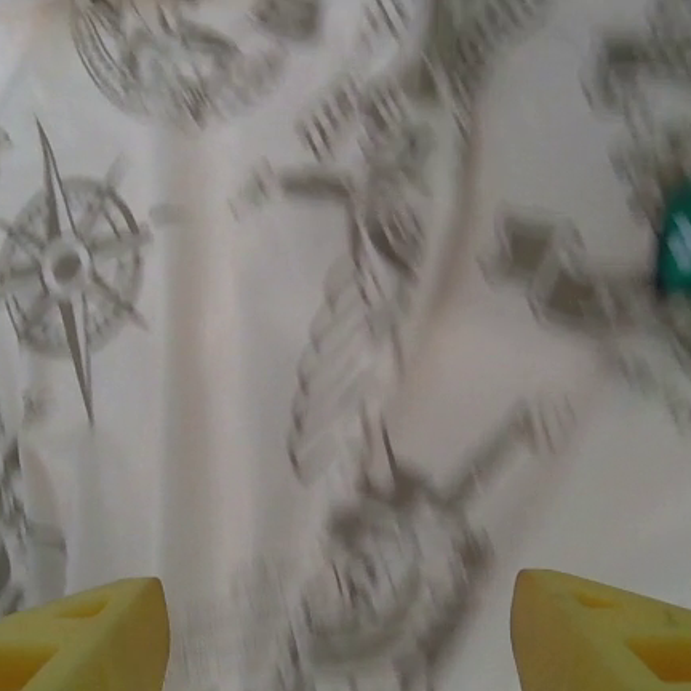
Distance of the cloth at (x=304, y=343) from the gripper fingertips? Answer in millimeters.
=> 129
